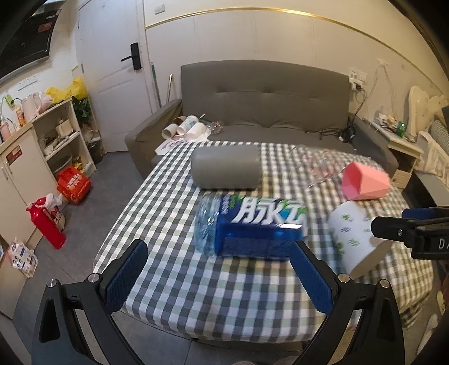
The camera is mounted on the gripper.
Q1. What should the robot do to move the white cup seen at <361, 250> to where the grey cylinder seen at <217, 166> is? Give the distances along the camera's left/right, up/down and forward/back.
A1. left 0.144 metres, up 0.095 metres and forward 0.125 metres

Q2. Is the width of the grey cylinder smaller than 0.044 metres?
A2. no

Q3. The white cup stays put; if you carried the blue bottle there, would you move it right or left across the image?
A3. right

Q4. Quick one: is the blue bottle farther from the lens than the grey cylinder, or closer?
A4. closer

